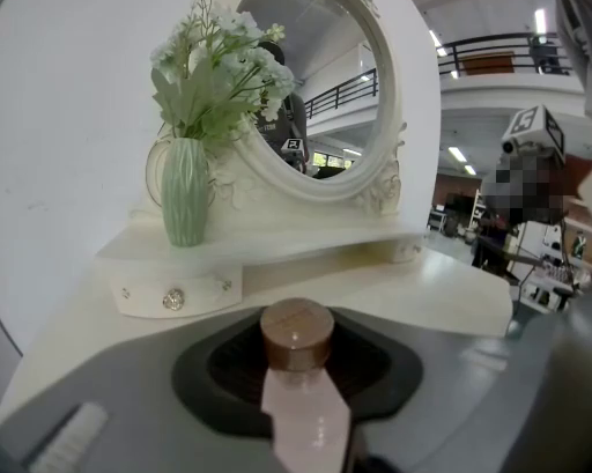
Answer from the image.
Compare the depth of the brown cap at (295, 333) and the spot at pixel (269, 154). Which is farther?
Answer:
I'd go with the spot at pixel (269, 154).
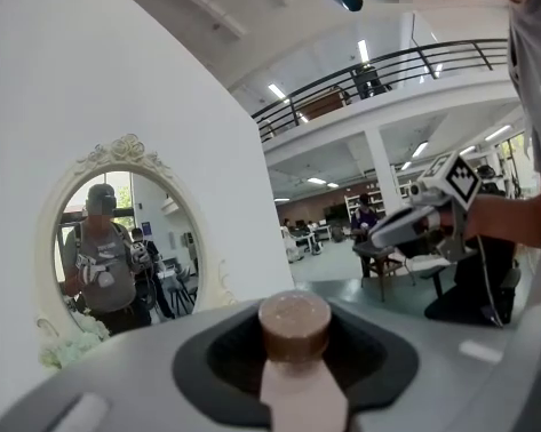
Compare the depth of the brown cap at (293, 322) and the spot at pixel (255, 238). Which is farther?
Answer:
I'd go with the spot at pixel (255, 238).
